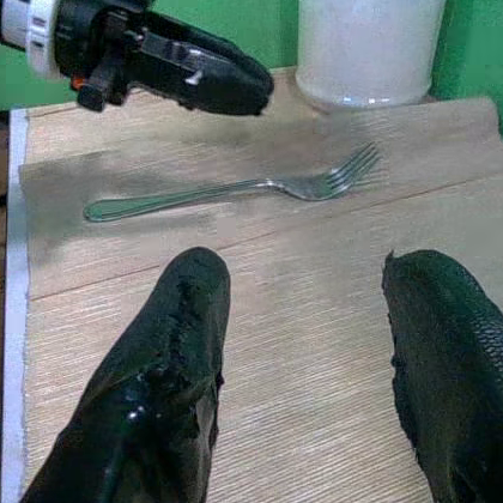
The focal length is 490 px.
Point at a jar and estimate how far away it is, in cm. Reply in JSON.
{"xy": [371, 8], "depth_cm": 32.5}
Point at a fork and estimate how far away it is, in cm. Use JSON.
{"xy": [331, 183], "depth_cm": 30.9}
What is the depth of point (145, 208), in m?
0.301
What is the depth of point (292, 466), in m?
0.185
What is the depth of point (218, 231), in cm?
28.7
